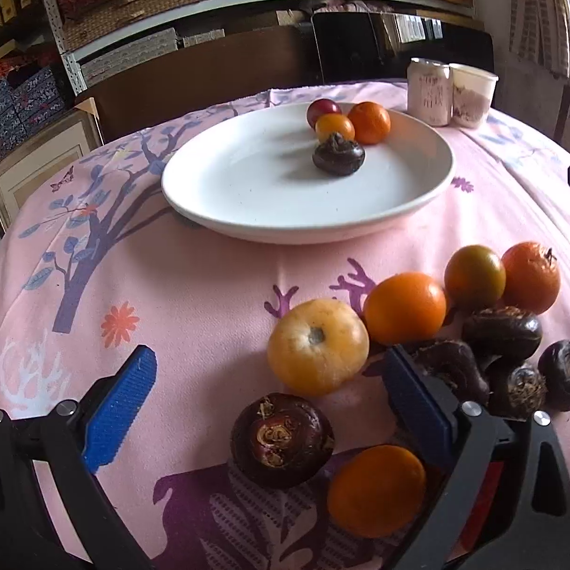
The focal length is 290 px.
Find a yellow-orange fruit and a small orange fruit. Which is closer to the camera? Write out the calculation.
Yellow-orange fruit: pixel (319, 346), depth ≈ 10.7 cm
Small orange fruit: pixel (335, 127), depth ≈ 23.9 cm
Comparison: 10.7 < 23.9
Answer: yellow-orange fruit
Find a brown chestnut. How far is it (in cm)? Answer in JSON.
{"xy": [281, 439], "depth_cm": 9.5}
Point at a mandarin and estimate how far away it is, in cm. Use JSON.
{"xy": [370, 122], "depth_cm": 24.5}
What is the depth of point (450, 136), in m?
0.278
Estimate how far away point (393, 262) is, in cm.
16.8
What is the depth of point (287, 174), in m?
0.248
